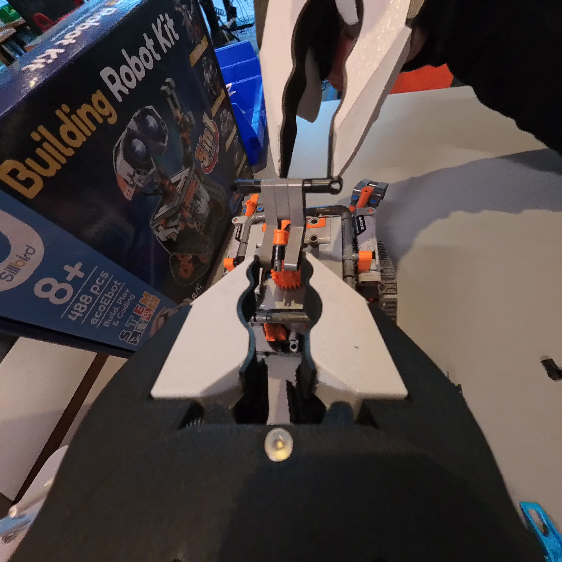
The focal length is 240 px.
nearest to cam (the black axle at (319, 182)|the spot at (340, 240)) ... the black axle at (319, 182)
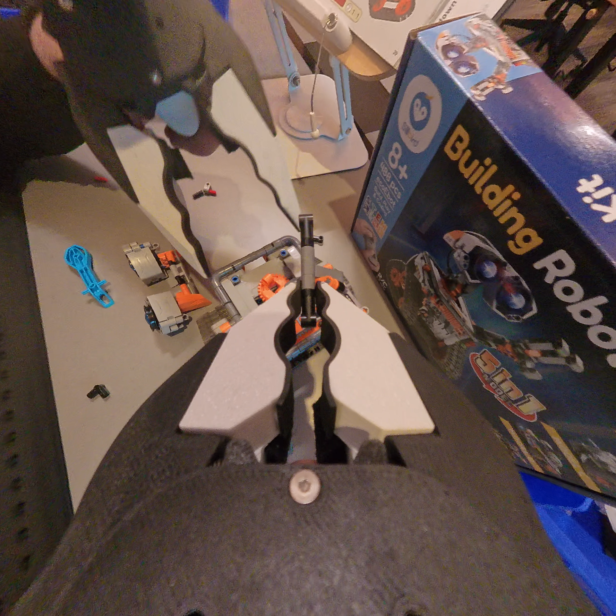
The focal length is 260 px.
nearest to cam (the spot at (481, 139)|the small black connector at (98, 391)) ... the spot at (481, 139)
